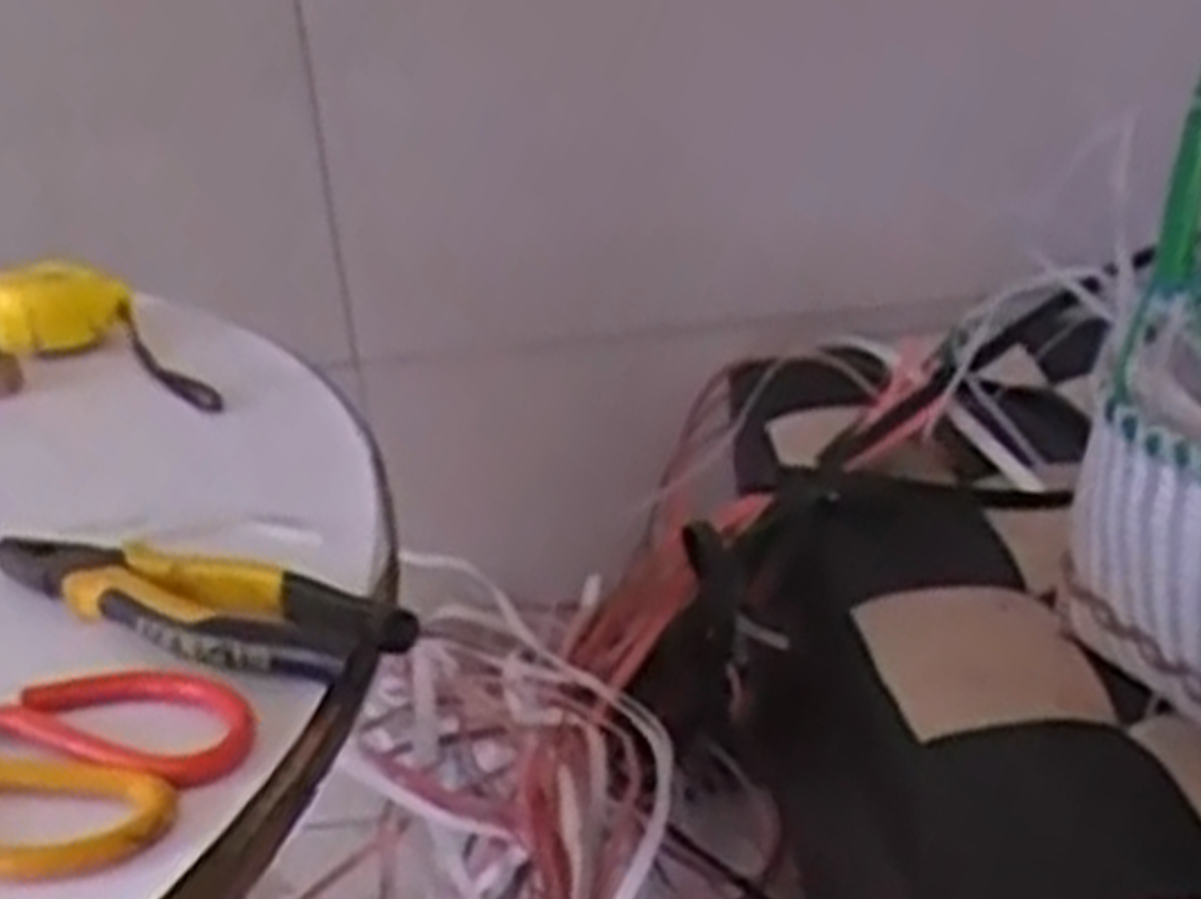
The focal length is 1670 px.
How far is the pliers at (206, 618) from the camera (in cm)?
64.2
